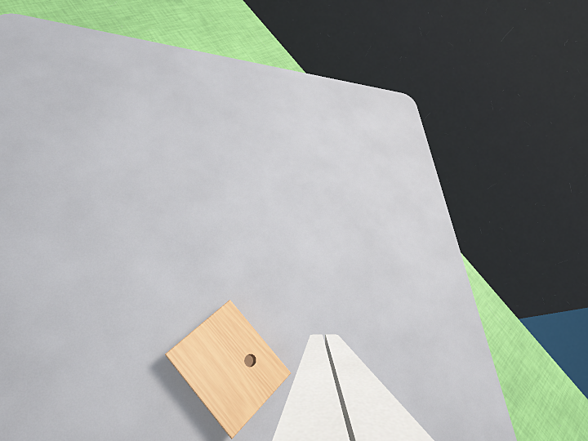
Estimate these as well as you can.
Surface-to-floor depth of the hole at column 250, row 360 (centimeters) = 1.0 centimetres
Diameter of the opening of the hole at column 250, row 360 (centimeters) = 0.8 centimetres
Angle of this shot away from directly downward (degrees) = 31°
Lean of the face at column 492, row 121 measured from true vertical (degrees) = 0°
